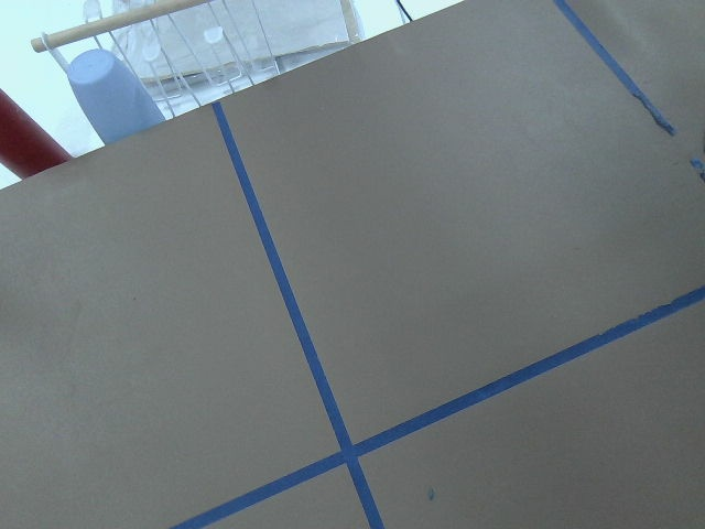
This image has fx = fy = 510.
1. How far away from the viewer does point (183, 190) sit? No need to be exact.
538 millimetres
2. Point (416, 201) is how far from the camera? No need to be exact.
504 millimetres
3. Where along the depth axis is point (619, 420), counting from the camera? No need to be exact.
409 millimetres
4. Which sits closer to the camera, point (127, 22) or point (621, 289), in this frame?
point (621, 289)
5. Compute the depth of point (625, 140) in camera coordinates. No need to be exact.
504 millimetres
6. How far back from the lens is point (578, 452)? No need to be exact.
404 millimetres
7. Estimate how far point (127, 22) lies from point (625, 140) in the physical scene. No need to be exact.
533 millimetres
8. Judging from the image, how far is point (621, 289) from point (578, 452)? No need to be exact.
146 millimetres
